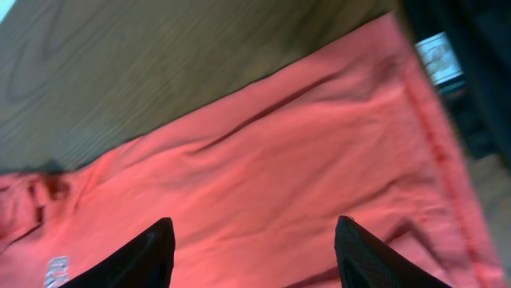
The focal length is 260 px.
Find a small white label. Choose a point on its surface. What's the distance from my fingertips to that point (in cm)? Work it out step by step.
Where the fingertips would meet: at (252, 238), depth: about 9.5 cm
Small white label: at (433, 47), depth: about 20.0 cm
Ahead = object depth - fingertip depth = 20.0 - 9.5 = 10.5 cm
Right of the fingertips: about 14.1 cm
Down from the fingertips: about -10.9 cm
Distance = sqrt(ahead^2 + right^2 + down^2) = sqrt(10.5^2 + 14.1^2 + (-10.9)^2) = 20.7 cm
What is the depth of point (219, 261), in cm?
28.3
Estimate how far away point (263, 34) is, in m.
0.252
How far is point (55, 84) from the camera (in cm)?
36.6
